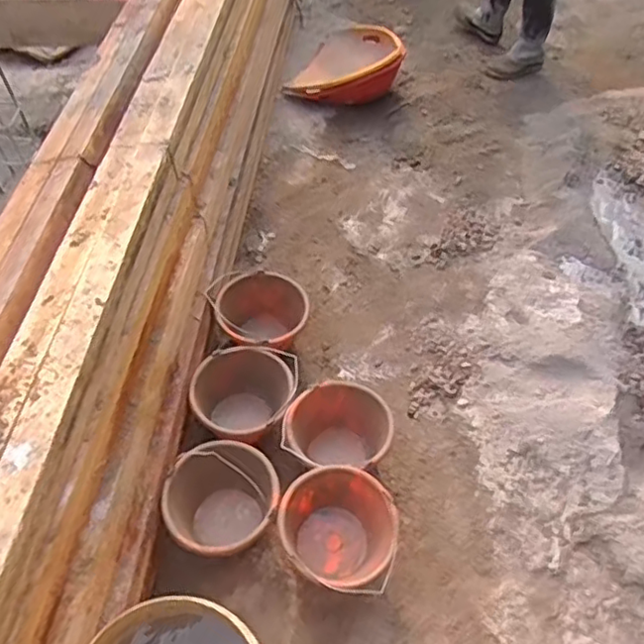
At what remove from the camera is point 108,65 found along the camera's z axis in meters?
1.801

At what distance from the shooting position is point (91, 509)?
1.169m

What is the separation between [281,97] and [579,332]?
1576 millimetres

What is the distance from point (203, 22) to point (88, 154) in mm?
703

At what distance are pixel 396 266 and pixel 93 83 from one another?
105.0 cm

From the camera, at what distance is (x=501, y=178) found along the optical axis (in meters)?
2.309

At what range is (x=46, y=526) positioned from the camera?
3.402 ft

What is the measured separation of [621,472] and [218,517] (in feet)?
3.126

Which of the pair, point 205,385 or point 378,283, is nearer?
point 205,385

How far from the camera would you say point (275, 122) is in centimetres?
251.1

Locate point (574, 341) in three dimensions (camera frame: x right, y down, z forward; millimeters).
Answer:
(685, 52, 1718)

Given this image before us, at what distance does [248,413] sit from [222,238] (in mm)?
536

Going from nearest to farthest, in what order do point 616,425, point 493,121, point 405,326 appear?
point 616,425
point 405,326
point 493,121

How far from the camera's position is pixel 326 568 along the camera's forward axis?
1415mm

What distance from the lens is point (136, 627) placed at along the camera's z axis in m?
1.086

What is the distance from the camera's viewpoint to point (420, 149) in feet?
8.116

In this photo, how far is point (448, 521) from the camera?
4.977 feet

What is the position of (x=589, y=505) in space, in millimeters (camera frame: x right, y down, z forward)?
(618, 426, 1465)

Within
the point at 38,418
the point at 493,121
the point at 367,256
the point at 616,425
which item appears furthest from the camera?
the point at 493,121

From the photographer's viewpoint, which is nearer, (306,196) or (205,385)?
(205,385)

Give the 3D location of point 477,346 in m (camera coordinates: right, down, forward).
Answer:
(0.440, 0.069, 1.795)

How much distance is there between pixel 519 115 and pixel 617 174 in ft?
1.817

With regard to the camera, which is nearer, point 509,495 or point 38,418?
point 38,418
